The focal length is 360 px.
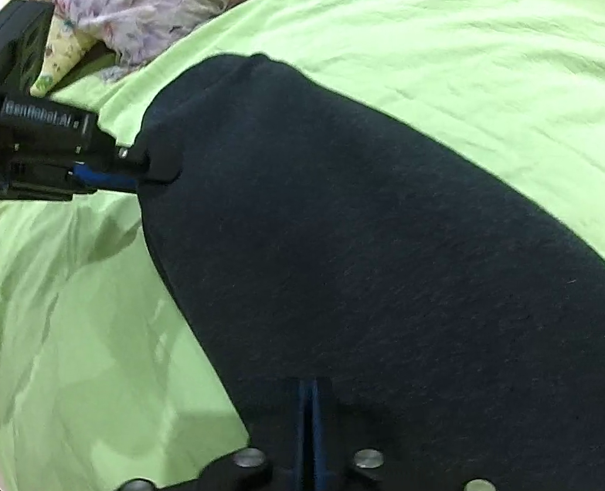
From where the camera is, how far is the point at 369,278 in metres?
0.142

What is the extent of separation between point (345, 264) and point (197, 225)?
0.082 meters

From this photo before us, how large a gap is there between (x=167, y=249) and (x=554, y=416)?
19.4cm

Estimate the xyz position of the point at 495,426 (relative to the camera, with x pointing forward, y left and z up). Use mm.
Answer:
(101, -69, -62)

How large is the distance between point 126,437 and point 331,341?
0.357 feet

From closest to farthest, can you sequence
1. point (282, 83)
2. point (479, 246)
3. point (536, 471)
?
point (536, 471), point (479, 246), point (282, 83)

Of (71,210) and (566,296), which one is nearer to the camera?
(566,296)

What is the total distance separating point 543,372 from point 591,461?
4.3cm

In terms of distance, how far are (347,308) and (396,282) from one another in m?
0.022

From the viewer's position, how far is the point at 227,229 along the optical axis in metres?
0.175

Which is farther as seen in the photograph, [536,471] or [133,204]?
[133,204]

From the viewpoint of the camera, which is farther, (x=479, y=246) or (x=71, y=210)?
(x=71, y=210)

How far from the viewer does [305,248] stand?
0.158 meters

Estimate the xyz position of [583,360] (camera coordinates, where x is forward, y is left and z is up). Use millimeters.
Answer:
(101, -108, -40)

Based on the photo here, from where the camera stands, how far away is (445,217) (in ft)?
0.482

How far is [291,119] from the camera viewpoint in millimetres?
205

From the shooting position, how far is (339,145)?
7.27 inches

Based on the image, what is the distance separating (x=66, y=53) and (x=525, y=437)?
62.2 cm

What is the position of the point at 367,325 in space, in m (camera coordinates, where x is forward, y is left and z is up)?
(0.132, -0.025, -0.030)

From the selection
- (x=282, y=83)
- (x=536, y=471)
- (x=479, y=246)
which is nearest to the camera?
(x=536, y=471)

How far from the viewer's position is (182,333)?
15.6cm

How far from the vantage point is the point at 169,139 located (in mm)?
222

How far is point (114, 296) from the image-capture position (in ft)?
0.605
